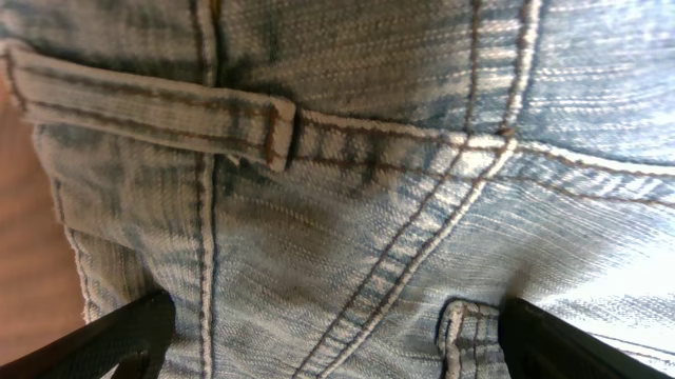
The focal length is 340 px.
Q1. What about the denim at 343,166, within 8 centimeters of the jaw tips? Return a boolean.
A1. True

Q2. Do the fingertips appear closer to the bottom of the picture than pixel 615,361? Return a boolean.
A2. False

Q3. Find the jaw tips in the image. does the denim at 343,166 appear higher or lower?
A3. Higher

